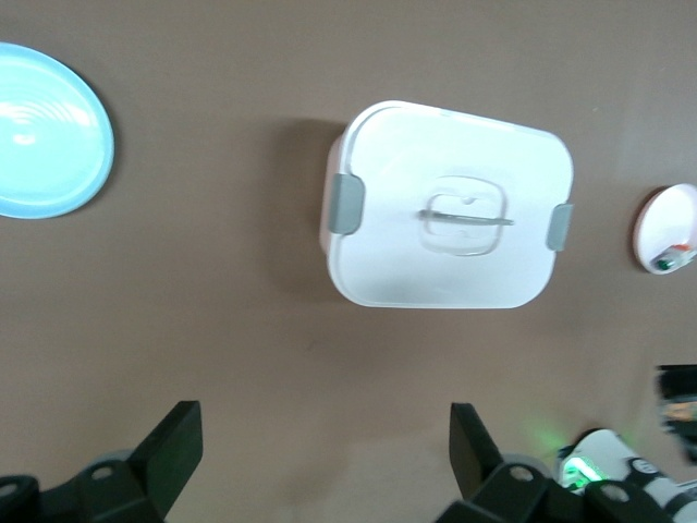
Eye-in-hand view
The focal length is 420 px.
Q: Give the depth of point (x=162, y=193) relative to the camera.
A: ~54.1 cm.
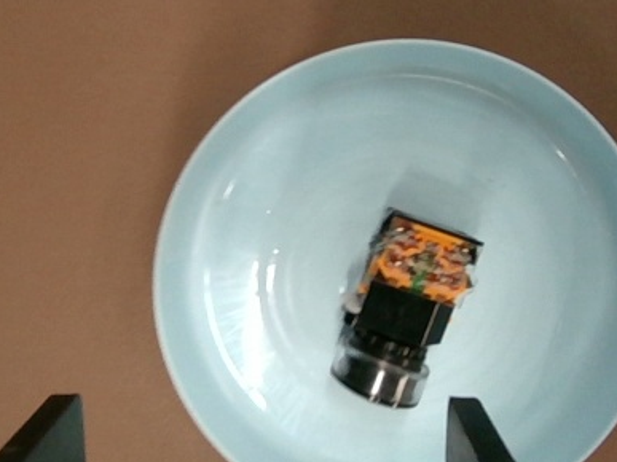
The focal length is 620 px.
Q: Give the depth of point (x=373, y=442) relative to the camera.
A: ~25.2 cm.
